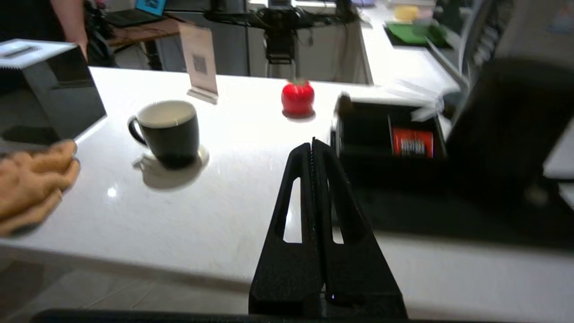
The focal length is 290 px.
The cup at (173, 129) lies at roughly 17.1 in from the camera.
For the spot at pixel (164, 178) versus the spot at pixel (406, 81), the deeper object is the spot at pixel (406, 81).
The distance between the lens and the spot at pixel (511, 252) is 14.3 in.
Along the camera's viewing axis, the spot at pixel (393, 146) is 17.2 in out.
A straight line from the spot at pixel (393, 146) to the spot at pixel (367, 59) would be 24.6 in long.
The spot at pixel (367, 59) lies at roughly 37.8 in from the camera.
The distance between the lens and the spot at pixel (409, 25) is 48.9 in.
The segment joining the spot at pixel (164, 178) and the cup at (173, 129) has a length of 3.8 in.
